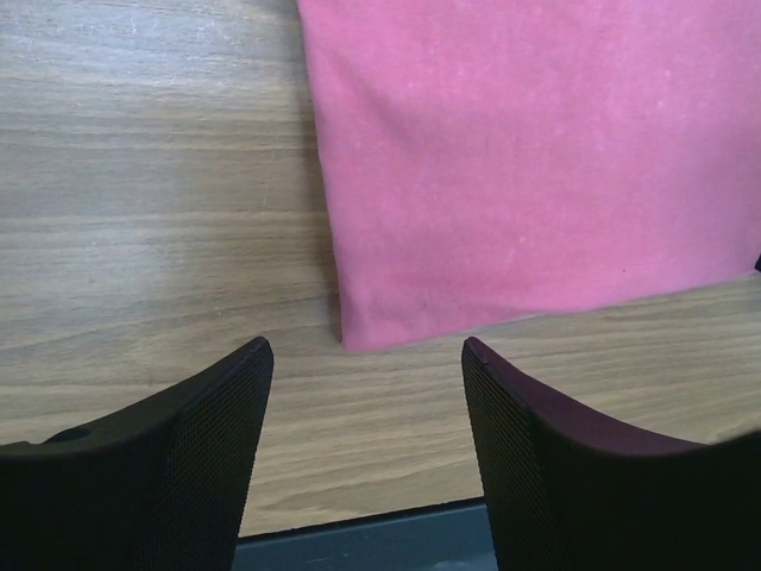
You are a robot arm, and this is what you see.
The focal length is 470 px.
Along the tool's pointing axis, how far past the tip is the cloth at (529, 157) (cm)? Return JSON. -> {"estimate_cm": 9.4}
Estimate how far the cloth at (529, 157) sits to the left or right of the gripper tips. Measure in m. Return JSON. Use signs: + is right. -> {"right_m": 0.070}
